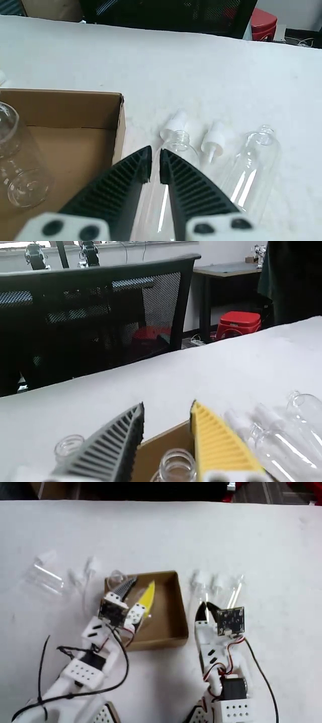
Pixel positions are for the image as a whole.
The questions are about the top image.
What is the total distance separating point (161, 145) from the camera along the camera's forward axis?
27.6cm

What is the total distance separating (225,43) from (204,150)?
0.918 feet

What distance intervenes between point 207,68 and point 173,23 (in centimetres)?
32.8

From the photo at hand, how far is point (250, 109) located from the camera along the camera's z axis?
0.33 metres

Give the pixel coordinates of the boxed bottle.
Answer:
(15, 166)

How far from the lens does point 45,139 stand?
270mm

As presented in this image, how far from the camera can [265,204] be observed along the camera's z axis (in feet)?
0.76

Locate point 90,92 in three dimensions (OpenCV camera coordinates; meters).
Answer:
(-0.076, -0.028, 0.234)

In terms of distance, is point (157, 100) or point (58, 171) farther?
point (157, 100)

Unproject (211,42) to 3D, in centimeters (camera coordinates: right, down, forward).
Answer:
(9.4, -15.9, 46.0)

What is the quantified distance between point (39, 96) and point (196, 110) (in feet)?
0.64

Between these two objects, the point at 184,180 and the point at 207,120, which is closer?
the point at 184,180

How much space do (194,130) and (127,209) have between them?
0.679 feet

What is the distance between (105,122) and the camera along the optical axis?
0.27 meters

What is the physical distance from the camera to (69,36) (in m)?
0.45

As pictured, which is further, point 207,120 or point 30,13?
point 30,13

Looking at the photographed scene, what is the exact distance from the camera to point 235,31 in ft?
2.19

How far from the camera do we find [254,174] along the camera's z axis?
25.5cm
